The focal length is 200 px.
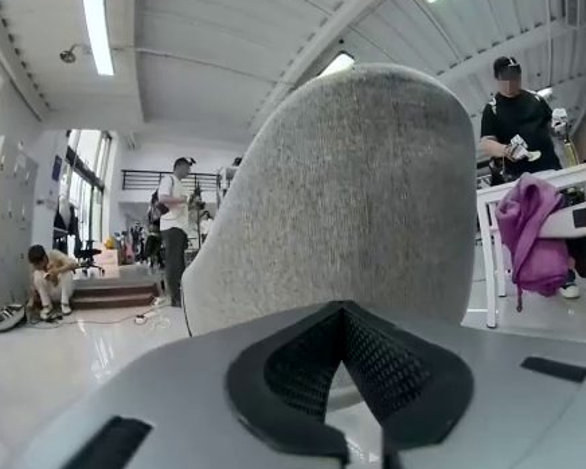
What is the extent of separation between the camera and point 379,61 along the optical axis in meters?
1.98

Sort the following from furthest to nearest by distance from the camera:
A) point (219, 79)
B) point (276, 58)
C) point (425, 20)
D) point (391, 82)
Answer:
point (219, 79) → point (276, 58) → point (425, 20) → point (391, 82)

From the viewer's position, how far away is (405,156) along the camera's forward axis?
0.12m

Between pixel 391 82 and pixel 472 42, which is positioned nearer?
pixel 391 82

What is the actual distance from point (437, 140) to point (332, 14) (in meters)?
2.52

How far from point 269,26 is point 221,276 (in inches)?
104.00

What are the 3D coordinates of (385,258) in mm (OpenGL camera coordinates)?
(65, -19, -138)

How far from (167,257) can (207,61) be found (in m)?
2.40

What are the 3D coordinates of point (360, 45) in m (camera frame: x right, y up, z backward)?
(0.727, 2.303, -1.748)

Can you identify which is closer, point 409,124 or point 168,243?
point 409,124

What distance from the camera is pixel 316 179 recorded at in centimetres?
13.4

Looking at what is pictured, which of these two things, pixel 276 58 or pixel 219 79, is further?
pixel 219 79

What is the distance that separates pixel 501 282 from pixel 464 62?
3.08 meters

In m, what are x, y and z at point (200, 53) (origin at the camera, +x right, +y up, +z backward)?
(-1.238, 2.090, -1.860)

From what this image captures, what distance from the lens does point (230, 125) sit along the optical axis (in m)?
3.61

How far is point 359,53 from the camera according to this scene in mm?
1890

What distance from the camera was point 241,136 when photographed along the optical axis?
12.328ft

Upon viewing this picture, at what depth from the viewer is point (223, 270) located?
0.563 feet

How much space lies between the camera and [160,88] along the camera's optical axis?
2353 millimetres

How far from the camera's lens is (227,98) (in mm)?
2819

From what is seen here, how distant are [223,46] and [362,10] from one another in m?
1.61

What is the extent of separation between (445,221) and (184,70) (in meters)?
3.29

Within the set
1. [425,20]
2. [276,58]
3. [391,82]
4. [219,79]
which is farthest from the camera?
[219,79]
